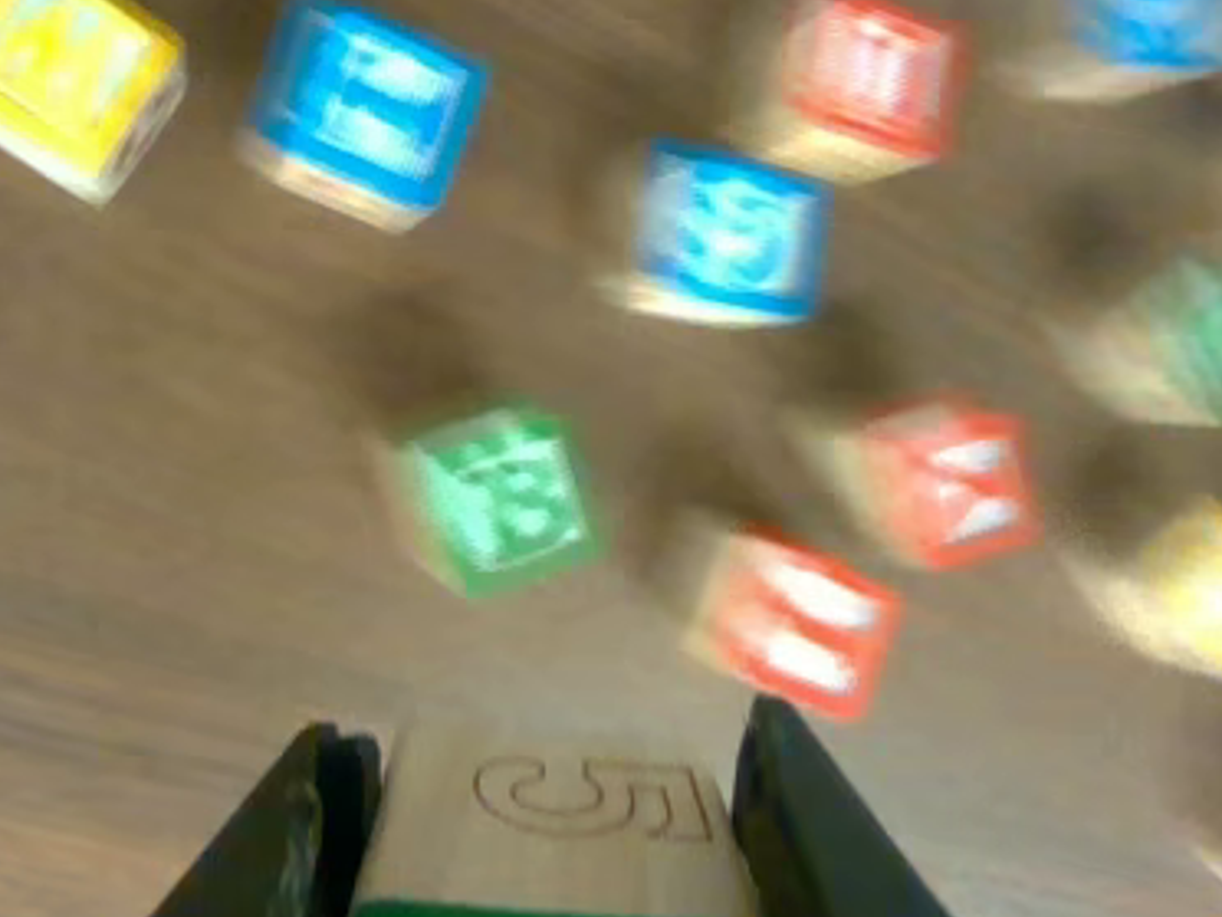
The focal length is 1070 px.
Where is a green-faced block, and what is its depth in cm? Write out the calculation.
Location: (487, 471)
Edge pixels: (468, 420), (522, 582)
Size in the image = sqrt((522 - 468)**2 + (582 - 420)**2) = 171 px
Real size ~ 3.3 cm
Distance from the camera = focal length * real size / size in the image = 1070 * 3.3 / 171 = 20.6 cm
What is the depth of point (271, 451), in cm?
22.6
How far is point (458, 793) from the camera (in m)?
0.091
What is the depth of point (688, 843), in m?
0.086
